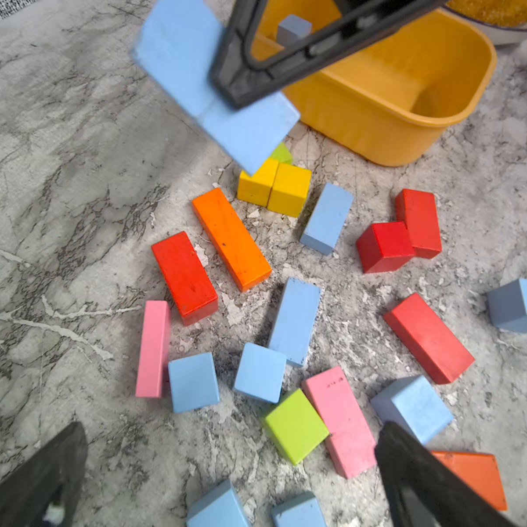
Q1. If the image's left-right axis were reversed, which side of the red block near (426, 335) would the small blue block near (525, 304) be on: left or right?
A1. left

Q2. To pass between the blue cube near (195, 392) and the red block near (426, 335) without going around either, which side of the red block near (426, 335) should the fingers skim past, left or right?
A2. left

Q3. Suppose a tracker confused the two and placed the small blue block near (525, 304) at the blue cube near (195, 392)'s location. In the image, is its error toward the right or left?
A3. left

